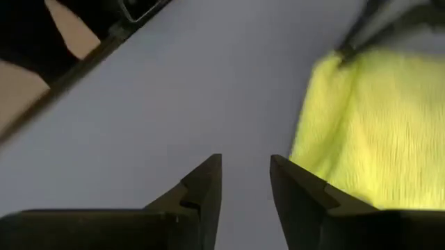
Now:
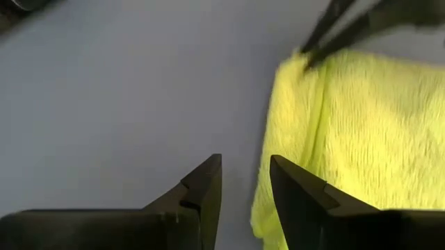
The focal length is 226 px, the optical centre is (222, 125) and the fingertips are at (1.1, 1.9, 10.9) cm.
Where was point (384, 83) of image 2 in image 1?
[415, 80]
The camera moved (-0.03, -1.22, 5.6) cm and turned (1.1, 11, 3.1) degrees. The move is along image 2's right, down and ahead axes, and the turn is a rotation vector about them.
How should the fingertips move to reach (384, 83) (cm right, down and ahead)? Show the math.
Same point in image 1: (415, 80)
Lens distortion: small
With the camera's turn undone = (415, 80) rotated by (-1.1, -11, -3.1) degrees = (347, 82)
Shift in x = 347 - 384 = -37 px
Pixels from centre = 347 - 222 = 125 px
Depth = (focal length × move right - pixels from centre × move ahead) / shift = (226 × (-0.03) - 125 × 5.6) / (-37) = (-6.78 - 700) / (-37) = -706.78 / (-37) = 19.1 cm
Right of the camera ≈ 13.9 cm
Down from the camera ≈ -3.6 cm
Offset = (right, down, depth) - fingertips = (13.9, -3.6, 19.1) - (1.1, 1.9, 10.9) = (12.8, -5.5, 8.2) cm
Between the fingers? no
